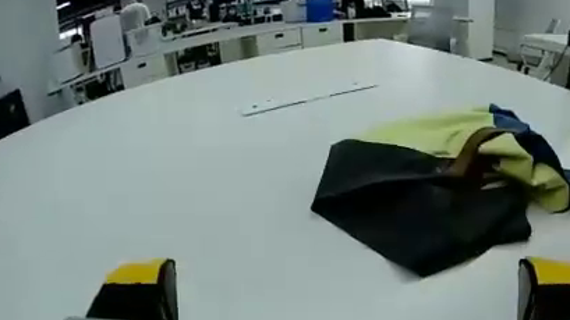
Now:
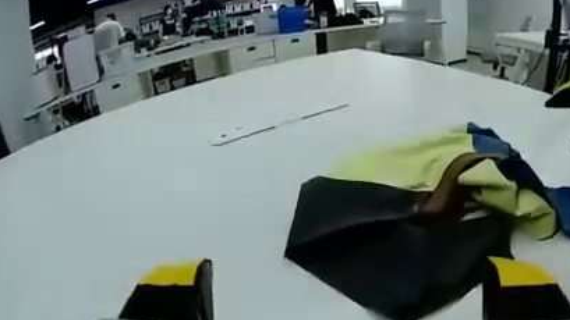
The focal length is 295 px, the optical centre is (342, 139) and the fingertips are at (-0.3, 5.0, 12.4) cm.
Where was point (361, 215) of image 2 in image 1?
[387, 173]
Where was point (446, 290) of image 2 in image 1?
[465, 247]
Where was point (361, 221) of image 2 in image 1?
[387, 179]
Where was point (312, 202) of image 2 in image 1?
[341, 161]
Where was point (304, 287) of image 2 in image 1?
[328, 238]
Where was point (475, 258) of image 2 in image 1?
[493, 221]
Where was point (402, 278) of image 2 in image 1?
[423, 234]
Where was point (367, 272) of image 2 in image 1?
[390, 225]
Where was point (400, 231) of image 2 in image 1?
[423, 190]
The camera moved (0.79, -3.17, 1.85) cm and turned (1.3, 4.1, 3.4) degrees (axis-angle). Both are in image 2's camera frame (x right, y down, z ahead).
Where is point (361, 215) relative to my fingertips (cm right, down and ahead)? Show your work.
Match in image 1: (387, 173)
Lens distortion: small
Without the rotation = (387, 173) rotated by (-1.3, -4.1, -3.4) degrees = (368, 177)
Parallax in y = 177 - 215 = -38 px
Pixels from centre = 177 - 139 = 38 px
Depth = (focal length * move down - pixels from centre * move ahead) / parallax = (295 * (-3.17) - 38 * 1.85) / (-38) = (-935.15 - 70.3) / (-38) = -1005.45 / (-38) = 26.5 cm
Right of the camera: about 1.7 cm
Down from the camera: about 7.1 cm
Offset = (right, down, depth) - fingertips = (1.7, 7.1, 26.5) - (-0.3, 5.0, 12.4) = (2.0, 2.1, 14.1) cm
Between the fingers? no
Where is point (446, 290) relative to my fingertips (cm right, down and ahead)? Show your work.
Match in image 1: (465, 247)
Lens distortion: too large to triangulate
Depth by eye: about 19.8 cm
Right of the camera: about 8.1 cm
Down from the camera: about 11.8 cm
Offset = (right, down, depth) - fingertips = (8.1, 11.8, 19.8) - (-0.3, 5.0, 12.4) = (8.4, 6.8, 7.4) cm
Between the fingers? no
